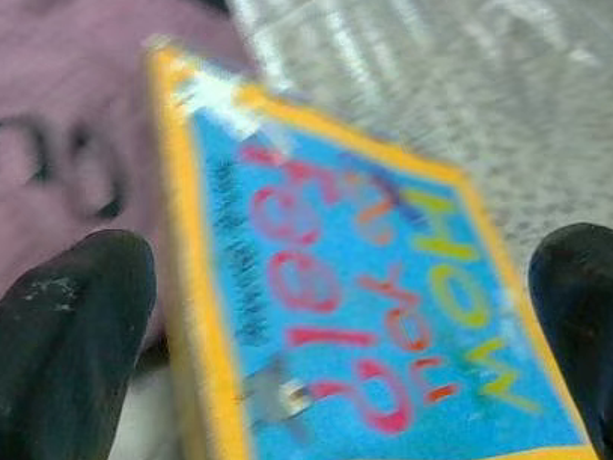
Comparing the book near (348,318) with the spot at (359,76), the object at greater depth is the spot at (359,76).
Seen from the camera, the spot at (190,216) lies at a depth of sixteen centimetres.
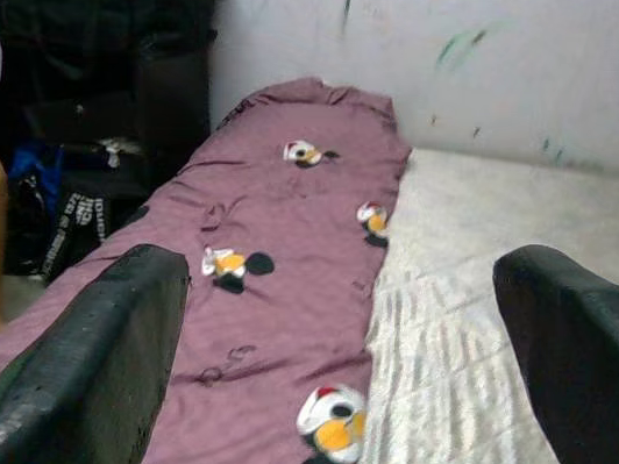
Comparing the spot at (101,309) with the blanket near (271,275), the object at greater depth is the blanket near (271,275).
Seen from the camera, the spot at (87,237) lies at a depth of one hundred thirteen centimetres.
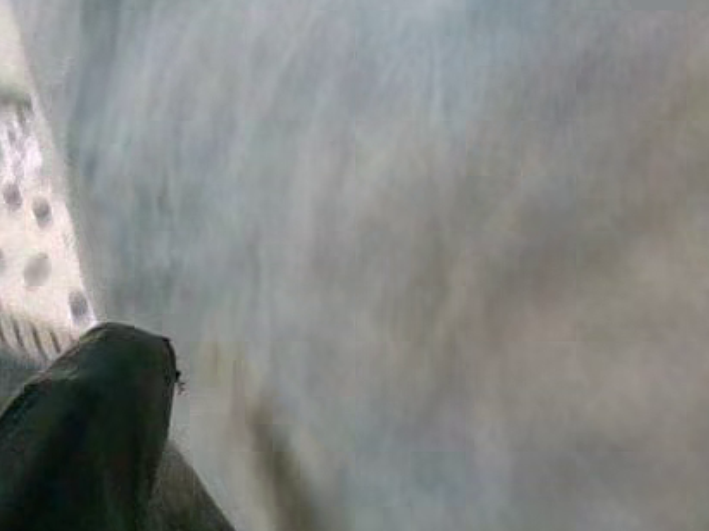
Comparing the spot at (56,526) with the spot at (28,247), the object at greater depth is the spot at (28,247).
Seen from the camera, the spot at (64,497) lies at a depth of seven centimetres.
